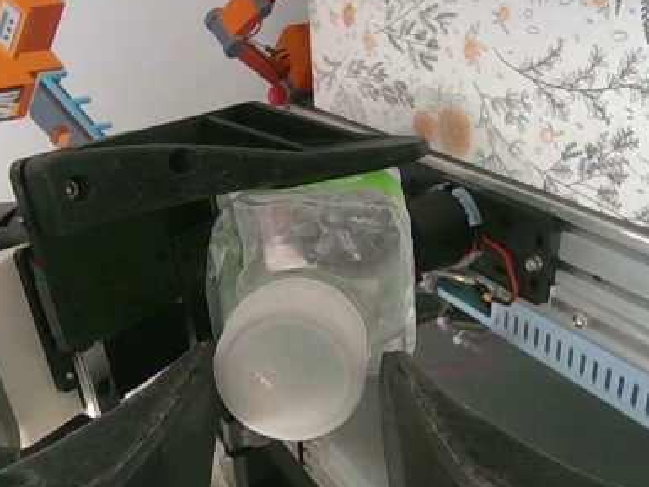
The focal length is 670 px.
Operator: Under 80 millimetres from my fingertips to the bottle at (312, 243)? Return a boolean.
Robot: True
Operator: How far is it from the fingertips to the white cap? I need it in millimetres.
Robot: 10 millimetres
